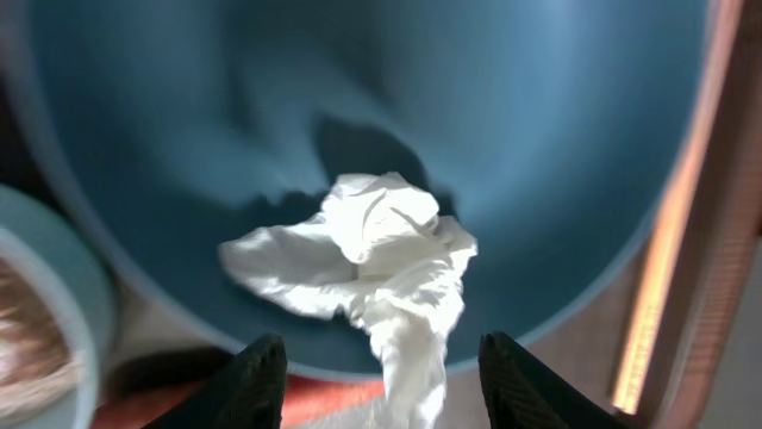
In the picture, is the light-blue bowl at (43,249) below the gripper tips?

No.

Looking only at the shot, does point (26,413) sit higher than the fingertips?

No.

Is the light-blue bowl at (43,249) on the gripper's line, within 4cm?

No.

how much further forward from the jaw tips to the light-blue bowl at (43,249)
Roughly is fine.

2cm.

